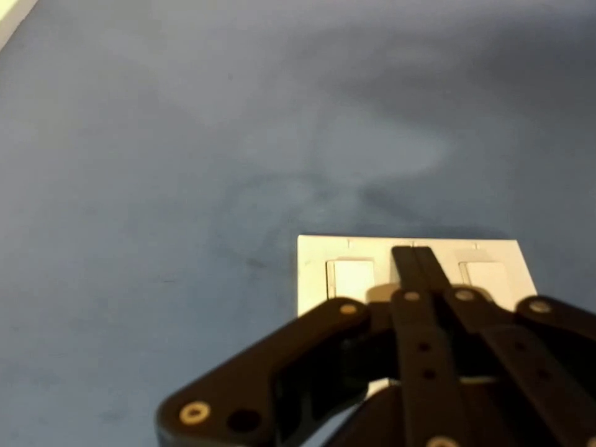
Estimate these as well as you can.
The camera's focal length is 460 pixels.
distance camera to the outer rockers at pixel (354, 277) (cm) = 29.2
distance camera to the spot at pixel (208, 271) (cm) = 30.9
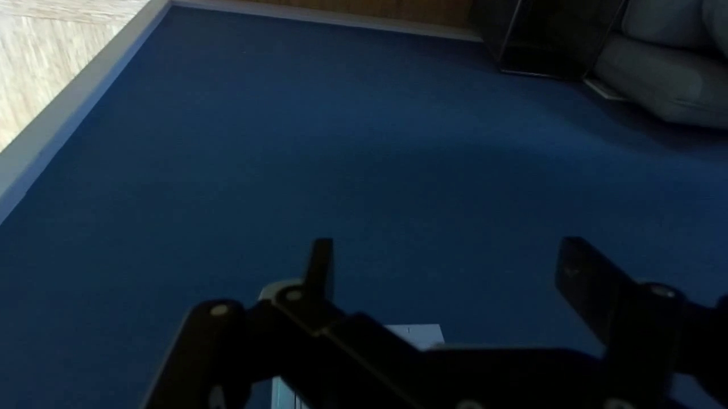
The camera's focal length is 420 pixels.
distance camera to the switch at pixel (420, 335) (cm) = 40.1
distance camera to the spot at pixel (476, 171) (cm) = 66.2
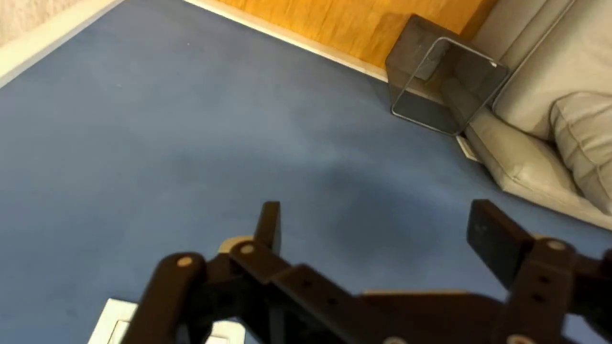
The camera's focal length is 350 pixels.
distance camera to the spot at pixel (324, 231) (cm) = 61.5
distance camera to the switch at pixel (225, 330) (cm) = 41.8
